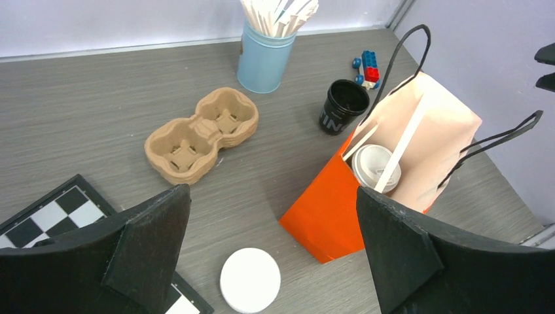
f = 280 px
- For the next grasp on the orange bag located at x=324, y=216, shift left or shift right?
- I'm going with right.
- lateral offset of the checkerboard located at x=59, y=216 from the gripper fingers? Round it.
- 33 centimetres left, more or less.
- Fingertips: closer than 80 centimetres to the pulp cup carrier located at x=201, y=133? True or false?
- true
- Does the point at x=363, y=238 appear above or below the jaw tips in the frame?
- The point at x=363, y=238 appears below the jaw tips in the frame.
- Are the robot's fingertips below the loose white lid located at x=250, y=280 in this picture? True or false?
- False.
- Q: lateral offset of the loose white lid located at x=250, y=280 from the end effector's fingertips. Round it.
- 4 centimetres left or so.
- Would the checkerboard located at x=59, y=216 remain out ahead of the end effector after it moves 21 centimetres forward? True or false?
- false
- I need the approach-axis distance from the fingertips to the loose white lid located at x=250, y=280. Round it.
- 5 centimetres from the fingertips.
